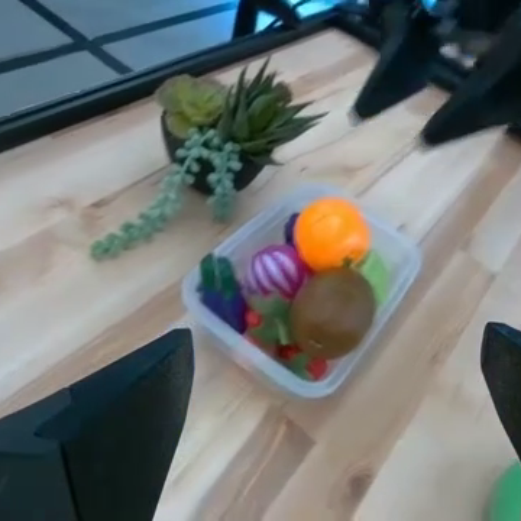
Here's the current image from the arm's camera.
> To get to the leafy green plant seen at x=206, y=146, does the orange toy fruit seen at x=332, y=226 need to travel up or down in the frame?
up
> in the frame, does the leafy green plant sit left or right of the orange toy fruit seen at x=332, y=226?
left
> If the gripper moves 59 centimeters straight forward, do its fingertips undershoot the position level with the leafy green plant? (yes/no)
no
